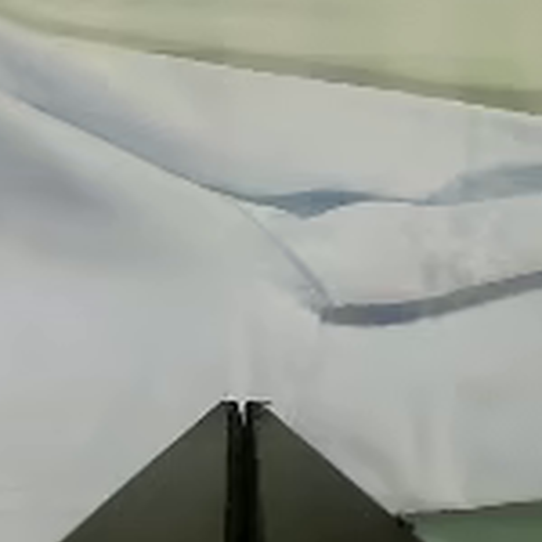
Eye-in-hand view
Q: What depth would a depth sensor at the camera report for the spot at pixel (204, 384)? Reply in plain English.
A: The distance between the lens and the spot at pixel (204, 384) is 30.0 cm.
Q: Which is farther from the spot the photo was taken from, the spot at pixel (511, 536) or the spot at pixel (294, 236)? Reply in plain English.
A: In this photo, of the spot at pixel (511, 536) and the spot at pixel (294, 236), the more distant one is the spot at pixel (511, 536).
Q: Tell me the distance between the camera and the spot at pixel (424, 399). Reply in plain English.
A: In this image, the depth of the spot at pixel (424, 399) is roughly 35.7 cm.
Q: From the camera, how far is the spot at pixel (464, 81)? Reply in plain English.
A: Looking through the camera, the spot at pixel (464, 81) is about 37.2 cm away.
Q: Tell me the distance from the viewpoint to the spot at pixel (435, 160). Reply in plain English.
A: The spot at pixel (435, 160) has a depth from the camera of 36.2 cm.
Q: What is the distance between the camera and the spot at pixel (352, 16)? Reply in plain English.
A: Relative to the camera, the spot at pixel (352, 16) sits at a depth of 33.9 cm.
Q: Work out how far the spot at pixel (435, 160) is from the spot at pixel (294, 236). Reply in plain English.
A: The direct distance between the spot at pixel (435, 160) and the spot at pixel (294, 236) works out to 7.8 cm.
